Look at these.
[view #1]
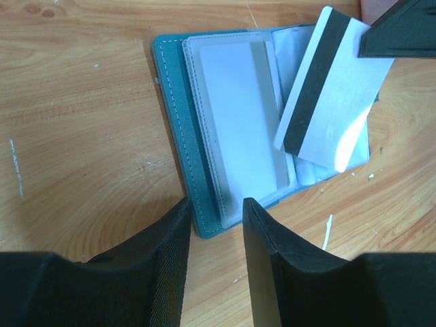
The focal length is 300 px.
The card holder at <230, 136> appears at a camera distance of 6.1in.
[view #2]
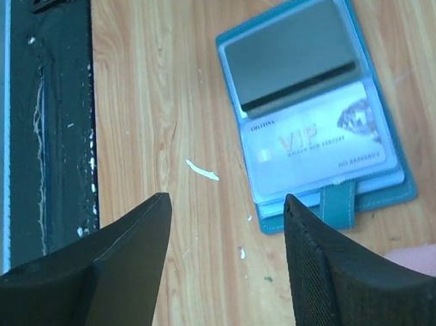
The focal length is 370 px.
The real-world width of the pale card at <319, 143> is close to 2.2in.
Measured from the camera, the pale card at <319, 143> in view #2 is 9.4in away.
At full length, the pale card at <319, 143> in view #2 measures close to 3.7in.
